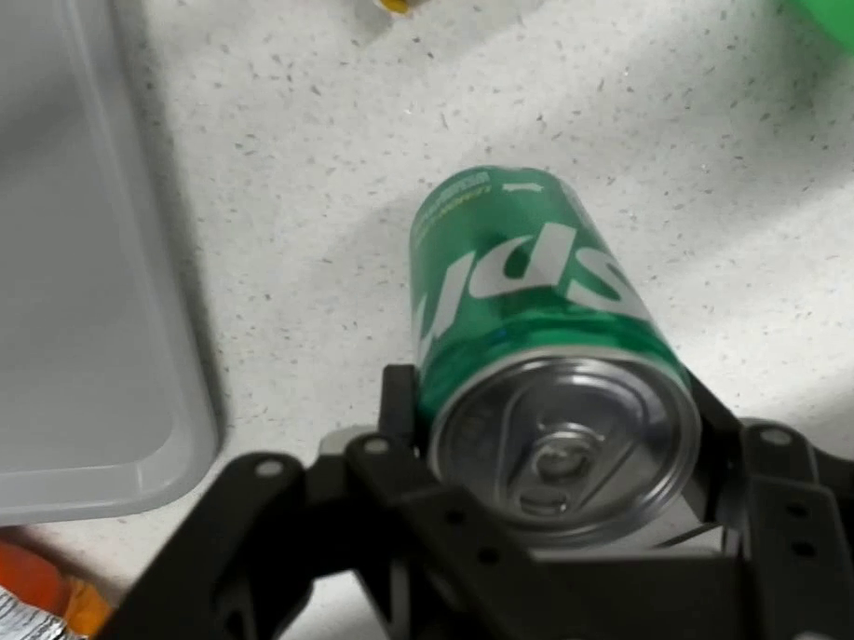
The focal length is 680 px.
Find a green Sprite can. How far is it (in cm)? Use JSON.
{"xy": [557, 408], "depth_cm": 13.7}
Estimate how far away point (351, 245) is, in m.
0.267
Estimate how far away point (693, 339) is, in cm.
31.7
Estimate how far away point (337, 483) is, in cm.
11.9
